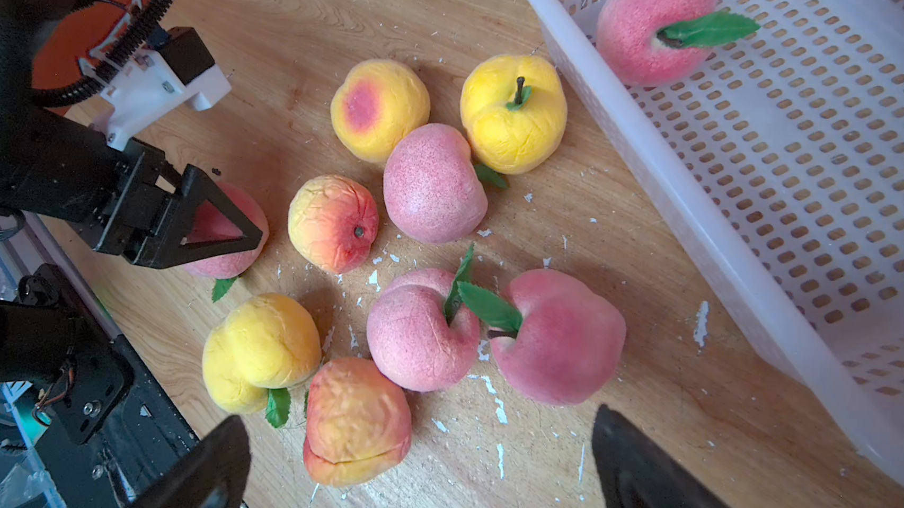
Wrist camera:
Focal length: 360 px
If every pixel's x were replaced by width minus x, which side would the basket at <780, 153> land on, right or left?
Left
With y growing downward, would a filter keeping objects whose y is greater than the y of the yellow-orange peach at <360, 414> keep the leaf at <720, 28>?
No
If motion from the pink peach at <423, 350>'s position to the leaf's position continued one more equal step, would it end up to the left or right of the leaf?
Right
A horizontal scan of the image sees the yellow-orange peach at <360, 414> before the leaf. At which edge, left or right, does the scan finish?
Right
